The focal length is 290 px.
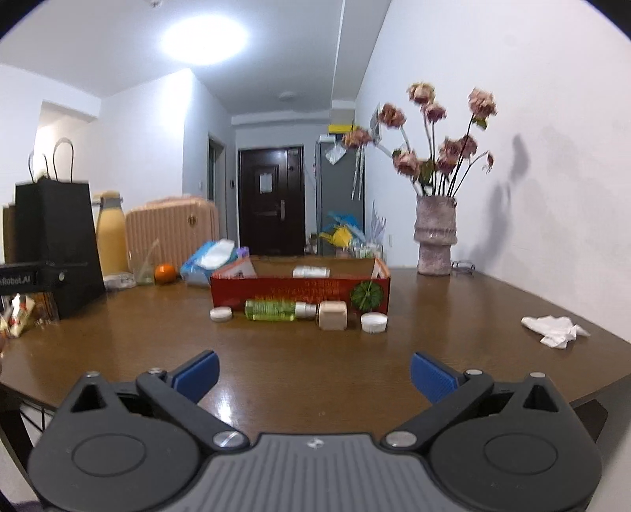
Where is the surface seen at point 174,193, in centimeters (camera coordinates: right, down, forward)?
(-151.6, -96.4, 275.1)

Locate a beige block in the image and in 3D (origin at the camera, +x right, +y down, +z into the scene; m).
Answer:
(333,314), at (0.024, 0.045, 0.445)

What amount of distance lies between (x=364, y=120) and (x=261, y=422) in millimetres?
3381

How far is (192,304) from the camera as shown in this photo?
1.924 ft

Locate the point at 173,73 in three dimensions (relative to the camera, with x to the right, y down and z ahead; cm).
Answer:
(-165.0, -243.5, 241.1)

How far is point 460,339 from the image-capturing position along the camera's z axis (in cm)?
39.6

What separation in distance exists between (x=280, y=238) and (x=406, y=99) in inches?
149.91

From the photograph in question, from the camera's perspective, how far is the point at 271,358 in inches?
14.21

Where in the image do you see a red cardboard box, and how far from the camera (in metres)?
[302,291], 0.505 metres

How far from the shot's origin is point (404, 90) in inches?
58.40

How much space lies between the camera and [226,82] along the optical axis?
2960 mm

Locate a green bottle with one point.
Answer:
(275, 310)

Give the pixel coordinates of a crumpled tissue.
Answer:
[554, 330]

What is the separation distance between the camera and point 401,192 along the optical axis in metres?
1.843

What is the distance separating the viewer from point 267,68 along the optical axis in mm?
2741

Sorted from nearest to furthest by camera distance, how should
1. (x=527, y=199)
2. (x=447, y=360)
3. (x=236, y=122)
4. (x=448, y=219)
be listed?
(x=447, y=360), (x=527, y=199), (x=448, y=219), (x=236, y=122)

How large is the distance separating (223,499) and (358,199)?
11.232 feet

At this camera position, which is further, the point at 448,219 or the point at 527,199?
the point at 448,219

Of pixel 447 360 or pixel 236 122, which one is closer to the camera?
pixel 447 360

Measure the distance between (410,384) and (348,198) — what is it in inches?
125.31

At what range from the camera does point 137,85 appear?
2.418 m
